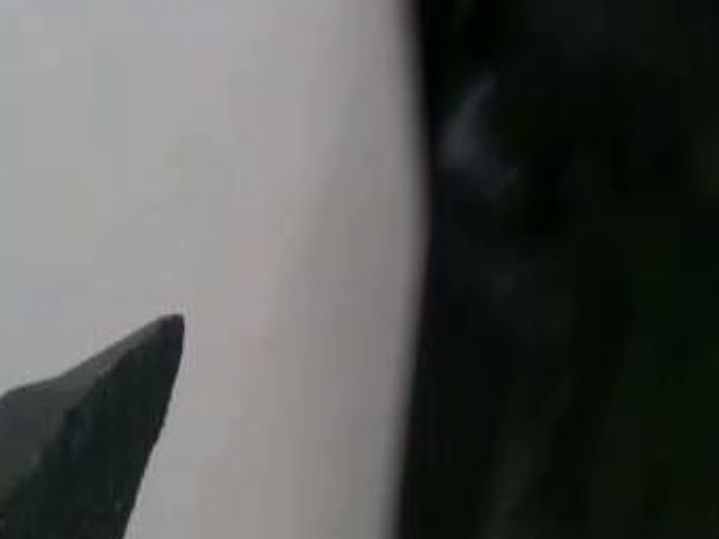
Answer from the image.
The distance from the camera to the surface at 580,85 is 13.7 in.
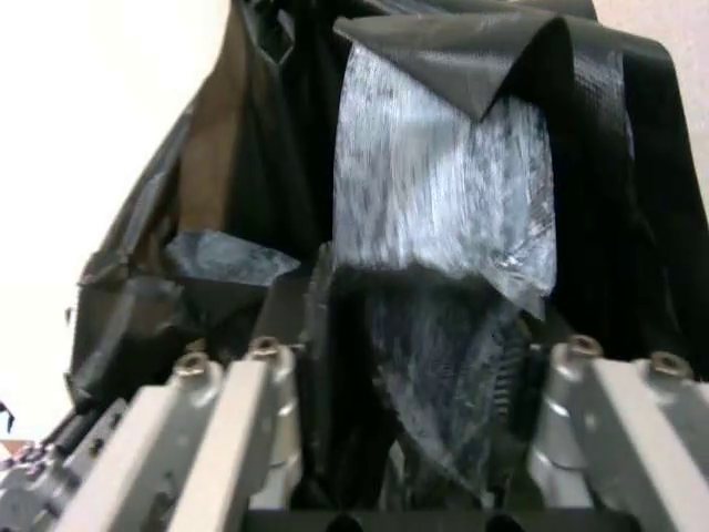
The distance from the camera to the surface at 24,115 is 11.9 in.
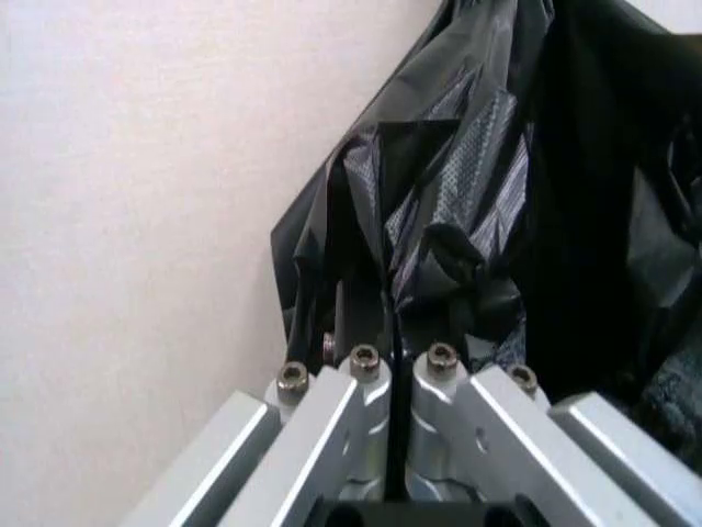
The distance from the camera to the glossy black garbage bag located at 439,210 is 4.3 in.
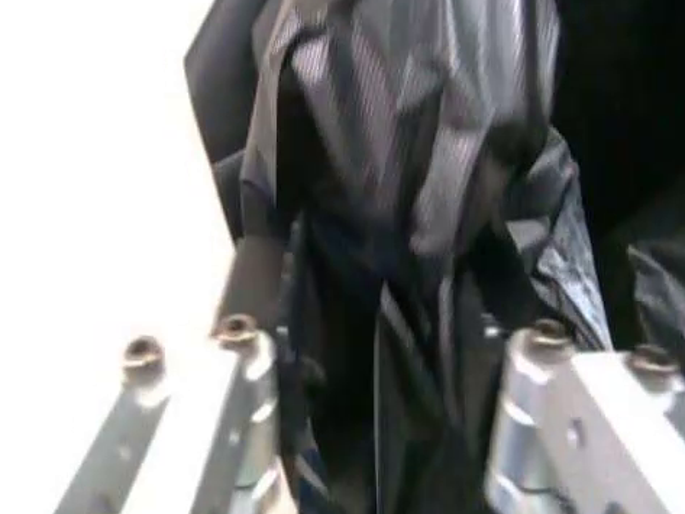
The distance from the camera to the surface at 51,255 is 8.4 in.
